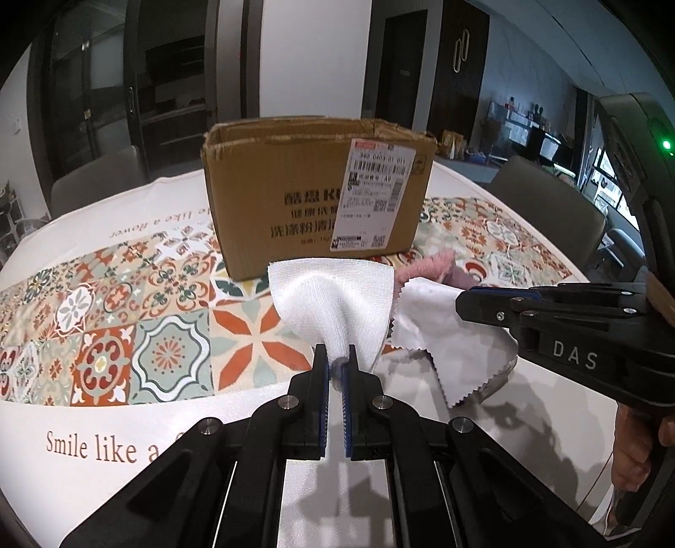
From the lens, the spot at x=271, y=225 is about 23.7 centimeters away.
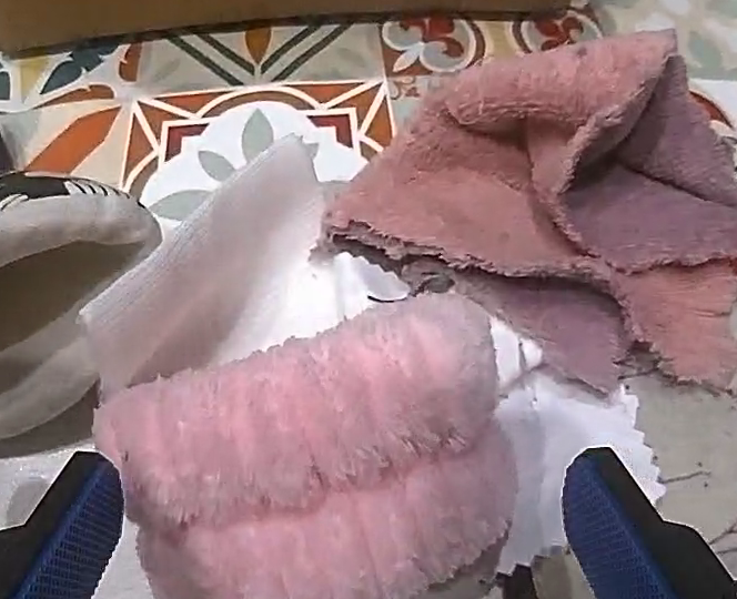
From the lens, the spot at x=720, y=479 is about 14.4 centimeters away.
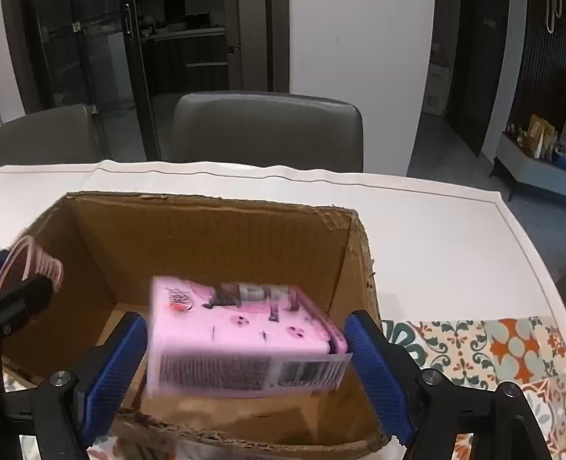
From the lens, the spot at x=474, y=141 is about 235.4 centimeters away.
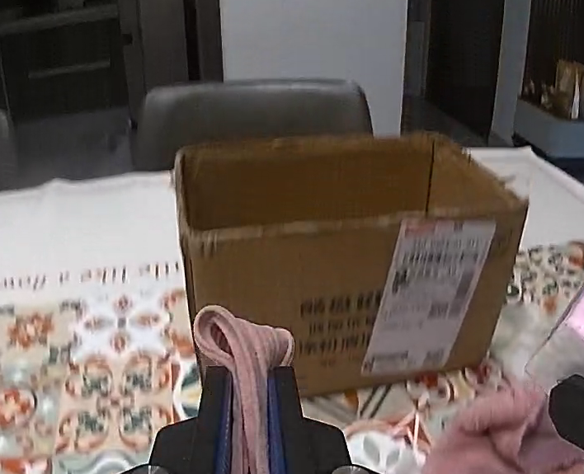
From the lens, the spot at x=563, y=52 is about 240.5 centimeters away.
